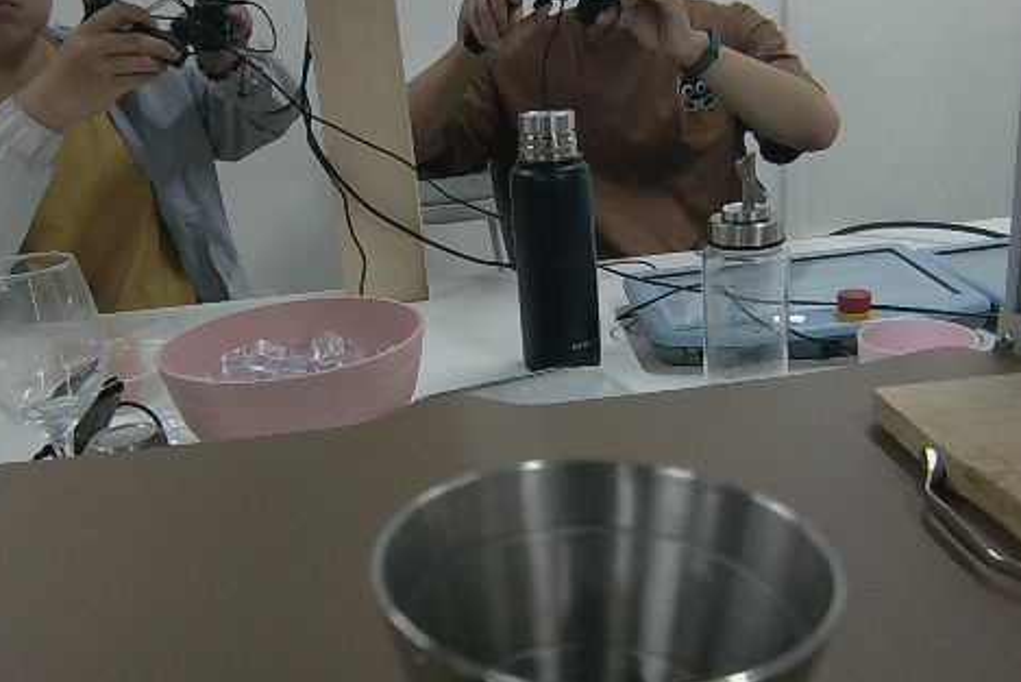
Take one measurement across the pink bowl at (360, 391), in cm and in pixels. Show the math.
Physical size: about 17.4 cm
Edges: (165, 382), (420, 350)
Size in the image = sqrt((420 - 165)^2 + (382 - 350)^2) = 257 px
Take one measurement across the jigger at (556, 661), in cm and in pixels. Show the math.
Physical size: about 6.7 cm
Edges: (401, 661), (813, 661)
Size in the image = 813 - 401 = 412 px
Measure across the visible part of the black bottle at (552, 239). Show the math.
Physical size: about 6.7 cm
Edges: (515, 241), (593, 237)
Size in the image = sqrt((593 - 515)^2 + (241 - 237)^2) = 78 px
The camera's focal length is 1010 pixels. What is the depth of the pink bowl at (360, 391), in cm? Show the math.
Depth = focal length * physical size / size in the image = 1010 * 17.4 / 257 = 68.4 cm
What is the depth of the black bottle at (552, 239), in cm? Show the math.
Depth = focal length * physical size / size in the image = 1010 * 6.7 / 78 = 86.8 cm
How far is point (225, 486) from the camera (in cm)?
49.8
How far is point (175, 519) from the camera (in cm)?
47.0
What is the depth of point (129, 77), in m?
1.101
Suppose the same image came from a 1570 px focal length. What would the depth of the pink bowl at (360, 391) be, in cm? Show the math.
Depth = focal length * physical size / size in the image = 1570 * 17.4 / 257 = 106.3 cm
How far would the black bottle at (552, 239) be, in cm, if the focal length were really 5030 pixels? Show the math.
Depth = focal length * physical size / size in the image = 5030 * 6.7 / 78 = 432.1 cm
